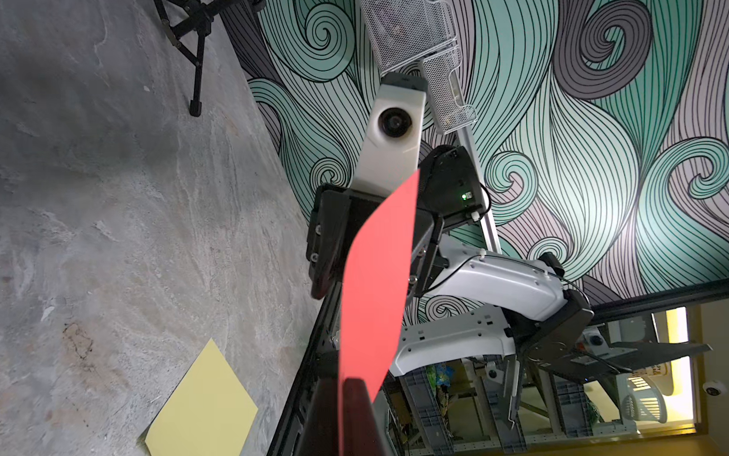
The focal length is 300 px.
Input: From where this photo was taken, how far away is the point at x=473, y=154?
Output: about 27.6 inches
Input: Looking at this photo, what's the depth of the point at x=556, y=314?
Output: about 17.0 inches
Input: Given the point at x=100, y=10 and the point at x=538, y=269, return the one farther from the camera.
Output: the point at x=538, y=269
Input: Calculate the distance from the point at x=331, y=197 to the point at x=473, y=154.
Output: about 21.9 inches
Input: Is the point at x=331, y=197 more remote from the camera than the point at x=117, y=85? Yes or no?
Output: no
